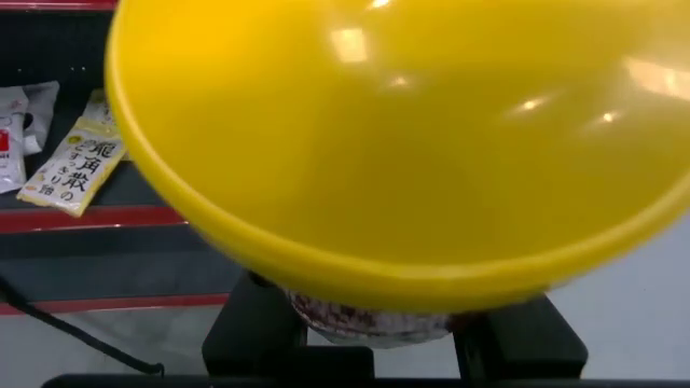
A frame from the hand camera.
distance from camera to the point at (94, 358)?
36.6 in
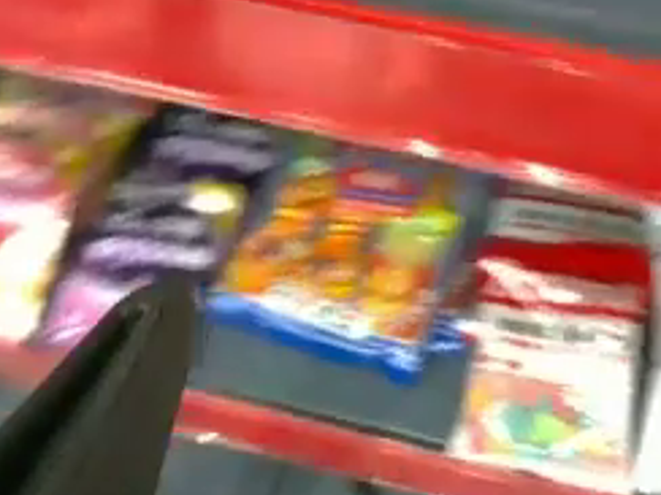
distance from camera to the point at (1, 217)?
28.7 in
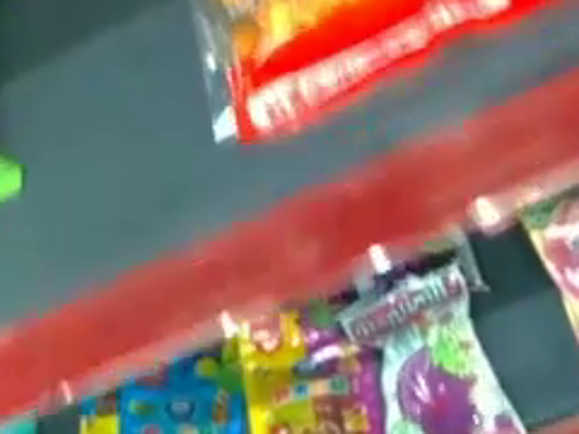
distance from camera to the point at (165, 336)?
12.3 in
